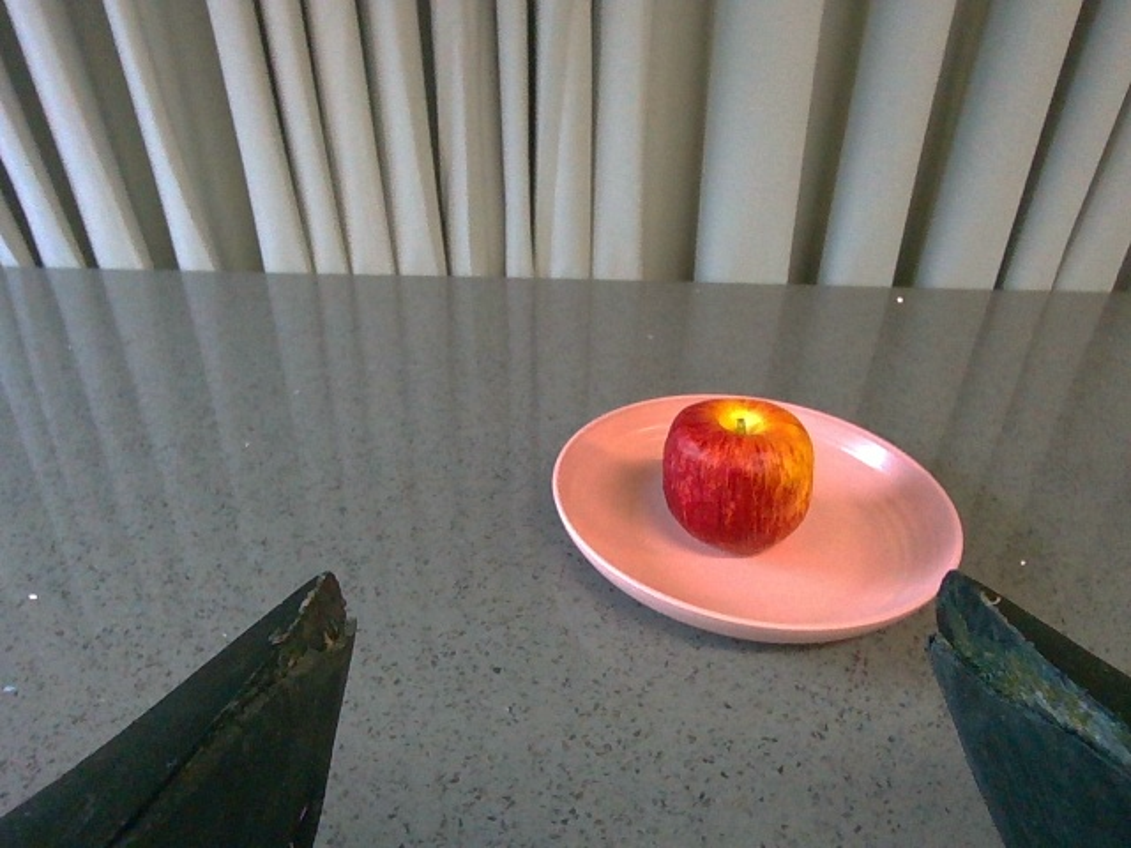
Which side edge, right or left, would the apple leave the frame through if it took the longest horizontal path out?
Left.
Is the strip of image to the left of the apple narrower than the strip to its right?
No.
